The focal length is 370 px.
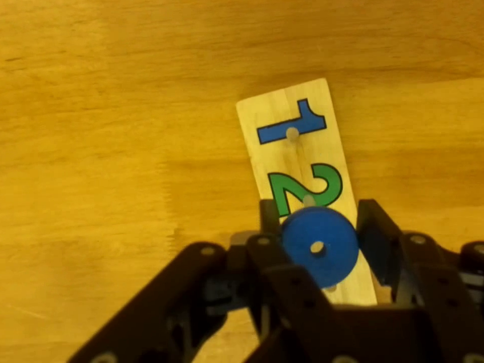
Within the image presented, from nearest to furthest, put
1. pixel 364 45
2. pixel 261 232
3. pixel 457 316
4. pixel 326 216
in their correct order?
pixel 457 316, pixel 261 232, pixel 326 216, pixel 364 45

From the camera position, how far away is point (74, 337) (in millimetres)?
273

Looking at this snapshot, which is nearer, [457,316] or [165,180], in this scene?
[457,316]

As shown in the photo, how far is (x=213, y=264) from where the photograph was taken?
0.111m

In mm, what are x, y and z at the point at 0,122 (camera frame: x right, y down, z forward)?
(-158, -39, 249)

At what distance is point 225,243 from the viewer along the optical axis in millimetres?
248

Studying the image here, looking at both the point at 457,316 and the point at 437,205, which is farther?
the point at 437,205

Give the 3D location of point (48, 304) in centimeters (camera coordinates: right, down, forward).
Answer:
(-13.8, 8.8, 27.0)

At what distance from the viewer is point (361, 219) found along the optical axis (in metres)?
0.166

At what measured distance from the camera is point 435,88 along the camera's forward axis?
21.5cm

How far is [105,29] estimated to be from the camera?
0.231 meters

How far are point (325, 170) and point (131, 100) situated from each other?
0.426ft

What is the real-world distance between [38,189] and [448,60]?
27.2 centimetres

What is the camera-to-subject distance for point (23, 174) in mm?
254

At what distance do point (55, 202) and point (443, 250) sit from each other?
0.770 feet

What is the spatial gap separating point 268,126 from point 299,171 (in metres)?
0.034

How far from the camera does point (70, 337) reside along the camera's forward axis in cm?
27.3

